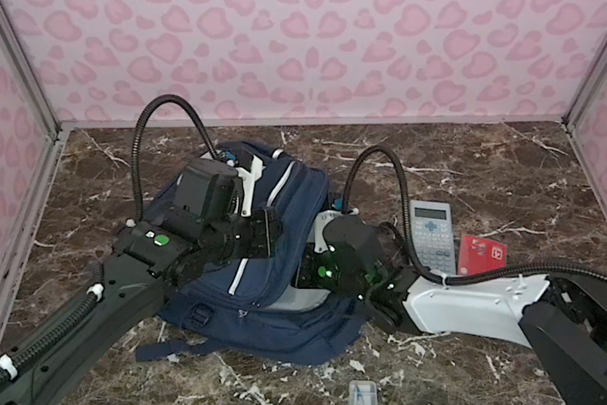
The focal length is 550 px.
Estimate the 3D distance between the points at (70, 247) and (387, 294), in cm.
63.4
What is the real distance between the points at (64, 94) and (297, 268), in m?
0.726
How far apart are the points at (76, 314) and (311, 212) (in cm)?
38.4
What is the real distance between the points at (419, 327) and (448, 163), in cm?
56.2
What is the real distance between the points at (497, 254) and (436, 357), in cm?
23.8
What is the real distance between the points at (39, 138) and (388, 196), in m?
0.794
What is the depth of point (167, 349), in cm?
89.4
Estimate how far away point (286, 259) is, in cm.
78.9
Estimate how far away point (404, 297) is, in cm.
66.4
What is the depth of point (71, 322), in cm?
47.5
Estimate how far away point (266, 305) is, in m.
0.806
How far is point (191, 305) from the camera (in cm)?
90.4
